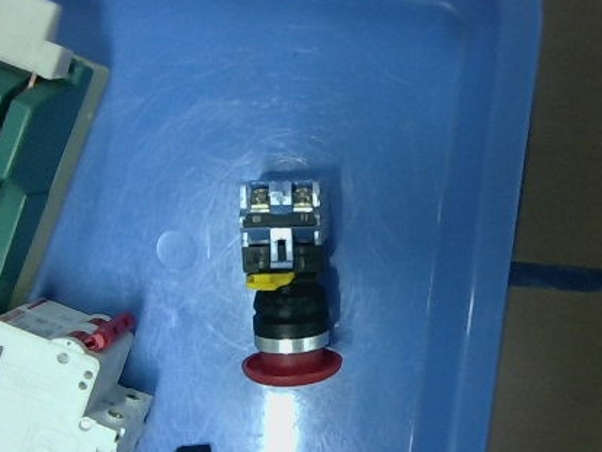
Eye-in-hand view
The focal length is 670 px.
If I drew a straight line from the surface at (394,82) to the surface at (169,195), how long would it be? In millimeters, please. about 102 millimeters
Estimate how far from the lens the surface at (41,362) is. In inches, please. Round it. about 10 inches
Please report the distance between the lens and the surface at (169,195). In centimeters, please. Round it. about 28 centimeters
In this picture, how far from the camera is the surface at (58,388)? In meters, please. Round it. about 0.26 meters
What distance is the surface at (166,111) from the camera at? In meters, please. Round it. about 0.28 meters
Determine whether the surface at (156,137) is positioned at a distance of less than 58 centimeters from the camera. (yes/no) yes
